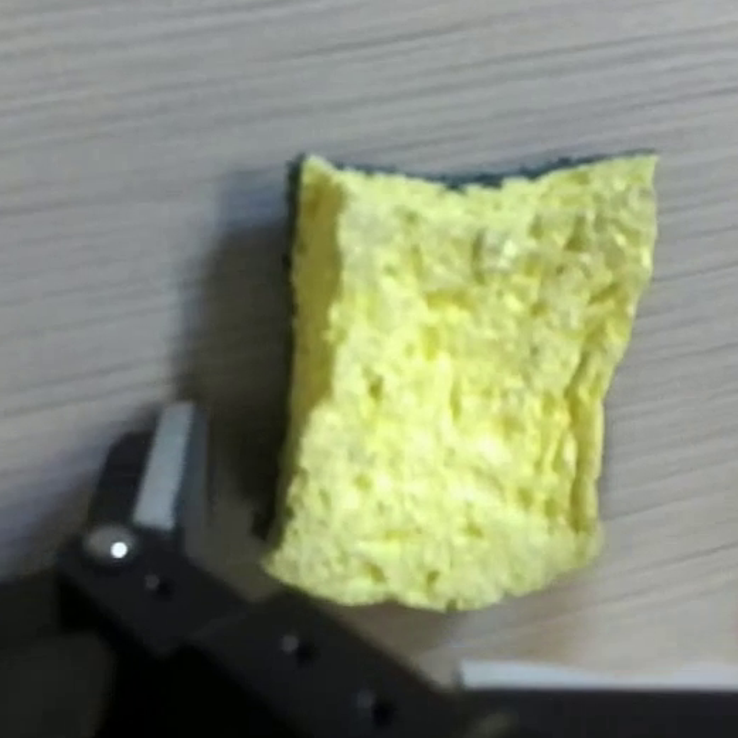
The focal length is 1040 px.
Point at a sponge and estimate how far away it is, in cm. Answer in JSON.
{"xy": [470, 281], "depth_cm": 14.2}
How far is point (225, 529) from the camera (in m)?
0.16
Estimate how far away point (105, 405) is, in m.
0.15
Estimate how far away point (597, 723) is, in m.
0.09
